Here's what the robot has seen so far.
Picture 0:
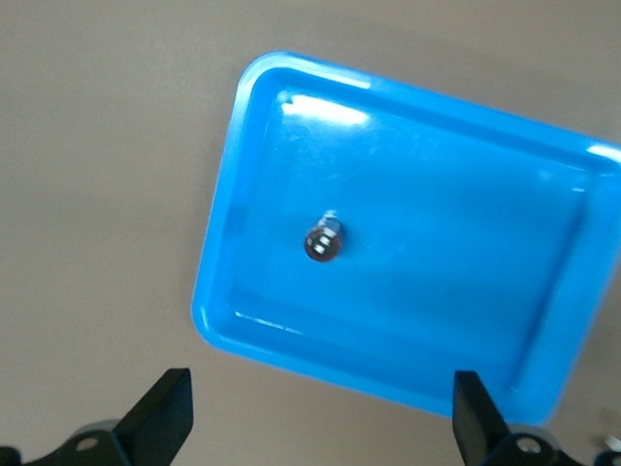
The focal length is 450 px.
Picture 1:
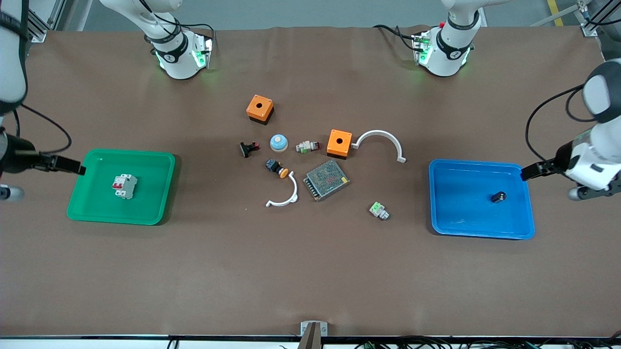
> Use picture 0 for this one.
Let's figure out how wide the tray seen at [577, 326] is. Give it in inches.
13.0
